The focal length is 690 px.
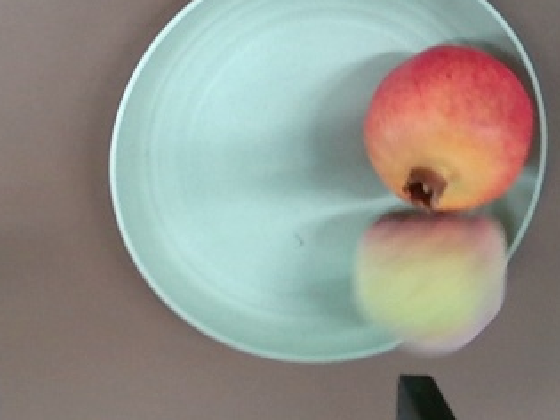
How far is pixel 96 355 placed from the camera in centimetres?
41.3

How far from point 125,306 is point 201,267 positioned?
55 mm

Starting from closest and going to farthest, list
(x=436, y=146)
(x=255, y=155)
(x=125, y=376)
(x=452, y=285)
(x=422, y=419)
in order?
(x=422, y=419), (x=436, y=146), (x=452, y=285), (x=255, y=155), (x=125, y=376)

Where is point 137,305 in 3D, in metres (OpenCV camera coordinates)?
(-0.083, 0.055, 0.403)

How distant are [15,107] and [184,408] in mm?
208

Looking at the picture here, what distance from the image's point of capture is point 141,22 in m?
0.341

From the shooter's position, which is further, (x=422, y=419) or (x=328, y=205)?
(x=328, y=205)

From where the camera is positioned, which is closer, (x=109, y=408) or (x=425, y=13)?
(x=425, y=13)

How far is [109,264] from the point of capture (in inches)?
15.41

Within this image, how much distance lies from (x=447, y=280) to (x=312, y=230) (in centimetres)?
8.4

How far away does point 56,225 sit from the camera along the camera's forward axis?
14.92 inches

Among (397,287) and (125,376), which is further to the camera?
(125,376)

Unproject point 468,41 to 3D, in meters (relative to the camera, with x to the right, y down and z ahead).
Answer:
(0.095, -0.085, 0.346)

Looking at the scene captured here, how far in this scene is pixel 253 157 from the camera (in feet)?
1.209

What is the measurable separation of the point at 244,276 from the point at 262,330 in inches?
1.26

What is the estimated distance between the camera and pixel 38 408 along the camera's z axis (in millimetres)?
423

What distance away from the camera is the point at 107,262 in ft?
1.282

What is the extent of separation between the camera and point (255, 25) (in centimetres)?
33.6

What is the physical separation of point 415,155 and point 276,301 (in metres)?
0.132

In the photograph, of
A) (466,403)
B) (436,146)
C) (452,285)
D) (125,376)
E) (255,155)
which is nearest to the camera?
(436,146)

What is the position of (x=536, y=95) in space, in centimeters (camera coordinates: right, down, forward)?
(12.9, -5.8, 35.0)

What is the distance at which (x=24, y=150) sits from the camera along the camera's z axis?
1.183ft
